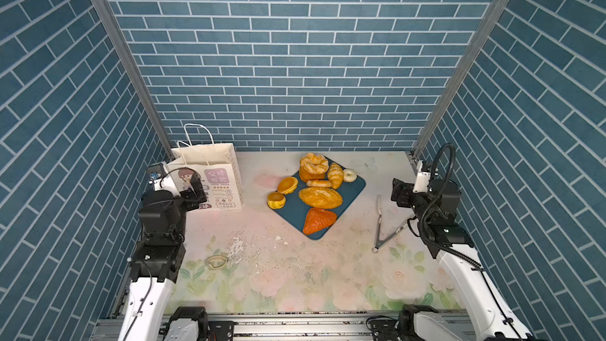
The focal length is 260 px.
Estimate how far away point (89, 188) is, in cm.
74.5
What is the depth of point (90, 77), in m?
0.76
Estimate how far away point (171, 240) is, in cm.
51.7
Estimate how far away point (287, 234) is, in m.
0.97
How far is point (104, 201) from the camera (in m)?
0.81
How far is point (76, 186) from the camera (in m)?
0.70
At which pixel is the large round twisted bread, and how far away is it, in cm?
(310, 162), 112.0 cm
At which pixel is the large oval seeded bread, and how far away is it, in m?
(310, 197), 1.019 m
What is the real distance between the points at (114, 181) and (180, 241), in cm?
50.4
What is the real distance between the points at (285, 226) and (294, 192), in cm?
15.6
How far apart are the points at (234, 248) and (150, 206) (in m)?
0.50
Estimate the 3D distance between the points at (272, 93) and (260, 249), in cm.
61.3
